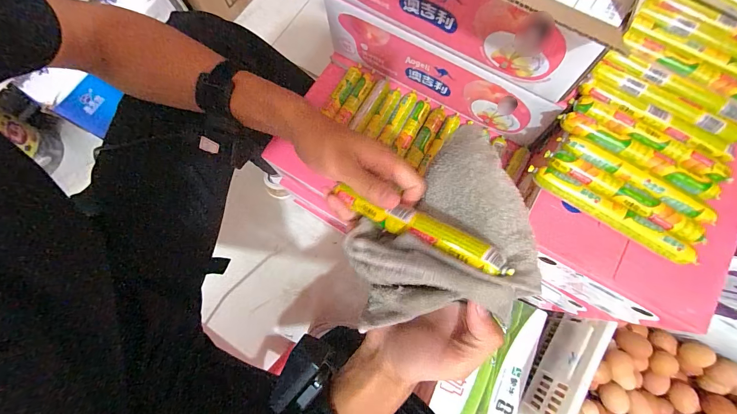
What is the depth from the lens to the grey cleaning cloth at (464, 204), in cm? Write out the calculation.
Edges: (475, 125), (476, 304)
Actual span parallel to the image plane ≈ 14.1 cm
Apparent span = sqrt((476 - 475)^2 + (304 - 125)^2) = 179 px
Focal length ≈ 330 px
Distance = focal length * actual span / apparent span = 330 * 14.1 / 179 = 26.0 cm
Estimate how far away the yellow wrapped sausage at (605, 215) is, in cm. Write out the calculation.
Edges: (535, 171), (697, 261)
Actual span parallel to the image plane ≈ 19.1 cm
Apparent span = sqrt((697 - 535)^2 + (261 - 171)^2) = 185 px
Distance = focal length * actual span / apparent span = 330 * 19.1 / 185 = 34.1 cm
